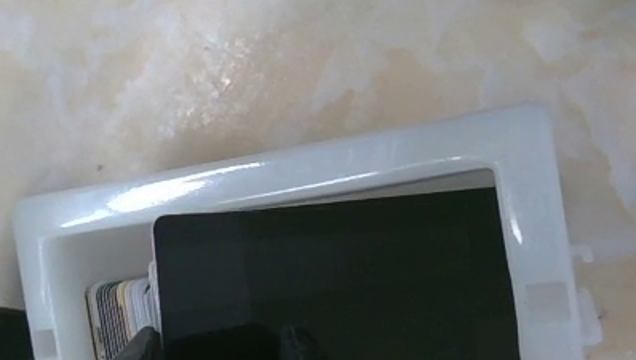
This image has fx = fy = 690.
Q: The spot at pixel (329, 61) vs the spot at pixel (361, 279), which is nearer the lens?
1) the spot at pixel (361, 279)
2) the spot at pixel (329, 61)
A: 1)
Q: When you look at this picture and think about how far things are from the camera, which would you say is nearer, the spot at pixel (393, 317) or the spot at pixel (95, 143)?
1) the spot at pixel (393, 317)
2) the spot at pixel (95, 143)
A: 1)
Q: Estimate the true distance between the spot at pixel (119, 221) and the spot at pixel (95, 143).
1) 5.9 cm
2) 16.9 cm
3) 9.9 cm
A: 3)
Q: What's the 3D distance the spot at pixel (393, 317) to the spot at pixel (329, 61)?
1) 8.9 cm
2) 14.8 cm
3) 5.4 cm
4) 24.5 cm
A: 1)
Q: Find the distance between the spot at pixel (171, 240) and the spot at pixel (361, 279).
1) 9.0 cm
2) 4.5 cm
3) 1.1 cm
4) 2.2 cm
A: 2)
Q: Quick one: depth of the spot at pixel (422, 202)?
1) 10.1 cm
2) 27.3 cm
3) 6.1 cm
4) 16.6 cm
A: 4)
